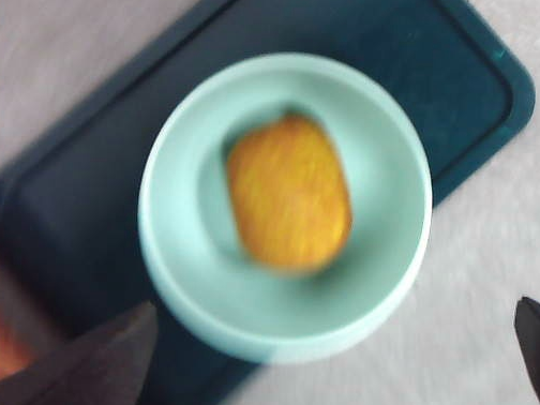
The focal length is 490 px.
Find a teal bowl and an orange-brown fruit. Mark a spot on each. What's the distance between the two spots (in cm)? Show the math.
Teal bowl: pixel (192, 293), depth ≈ 21.1 cm
Orange-brown fruit: pixel (287, 207), depth ≈ 21.5 cm
Difference in the image plane ≈ 5.5 cm
Depth difference = 21.5 − 21.1 = 0.4 cm
Distance = √(difference in the image plane² + depth difference²) = √(5.5² + 0.4²) = 5.5 cm
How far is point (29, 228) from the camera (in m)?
0.254
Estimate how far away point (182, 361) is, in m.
0.254
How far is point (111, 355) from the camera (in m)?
0.101
